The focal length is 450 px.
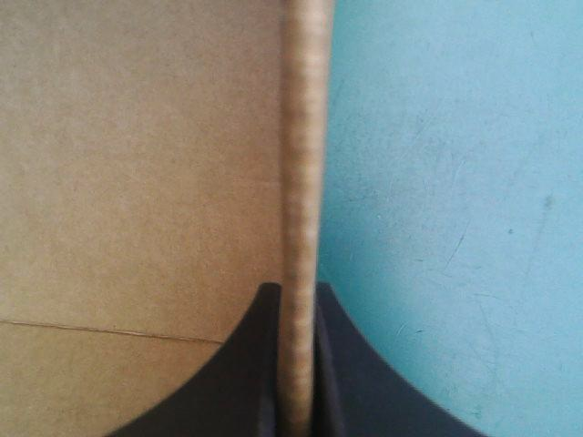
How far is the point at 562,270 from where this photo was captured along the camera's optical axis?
1.136ft

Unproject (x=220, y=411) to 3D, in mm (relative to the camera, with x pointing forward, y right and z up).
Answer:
(65, -10, -31)

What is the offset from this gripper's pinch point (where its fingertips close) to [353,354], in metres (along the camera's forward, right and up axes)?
(-0.038, 0.010, 0.003)

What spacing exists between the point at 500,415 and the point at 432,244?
13.3cm

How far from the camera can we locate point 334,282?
14.80 inches

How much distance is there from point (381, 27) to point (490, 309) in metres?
0.257

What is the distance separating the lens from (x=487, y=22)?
15.34 inches

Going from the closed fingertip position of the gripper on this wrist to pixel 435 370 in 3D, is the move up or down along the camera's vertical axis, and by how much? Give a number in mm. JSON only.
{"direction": "down", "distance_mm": 102}

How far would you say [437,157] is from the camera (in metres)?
0.379

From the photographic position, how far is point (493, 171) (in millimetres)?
369

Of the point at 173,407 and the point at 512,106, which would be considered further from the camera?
the point at 512,106

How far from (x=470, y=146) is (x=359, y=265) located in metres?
0.135

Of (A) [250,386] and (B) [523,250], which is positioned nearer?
(A) [250,386]

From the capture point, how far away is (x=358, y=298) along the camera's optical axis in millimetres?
370

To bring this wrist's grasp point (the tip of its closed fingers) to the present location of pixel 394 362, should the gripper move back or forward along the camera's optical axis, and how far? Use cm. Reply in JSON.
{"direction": "forward", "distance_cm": 23.4}

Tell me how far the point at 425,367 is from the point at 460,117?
0.672ft

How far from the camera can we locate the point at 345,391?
73 mm

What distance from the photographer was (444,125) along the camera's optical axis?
38.3 centimetres

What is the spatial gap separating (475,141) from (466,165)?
0.021 m

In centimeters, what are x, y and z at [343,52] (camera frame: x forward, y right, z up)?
(41.1, 4.9, 13.2)

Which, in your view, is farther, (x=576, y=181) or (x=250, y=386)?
(x=576, y=181)

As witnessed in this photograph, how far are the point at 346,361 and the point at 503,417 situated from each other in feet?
1.053

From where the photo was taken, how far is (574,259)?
346mm

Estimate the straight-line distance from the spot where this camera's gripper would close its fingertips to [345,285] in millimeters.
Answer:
258

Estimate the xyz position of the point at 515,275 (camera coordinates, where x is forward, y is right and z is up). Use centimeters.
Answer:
(35.2, 17.4, -6.1)
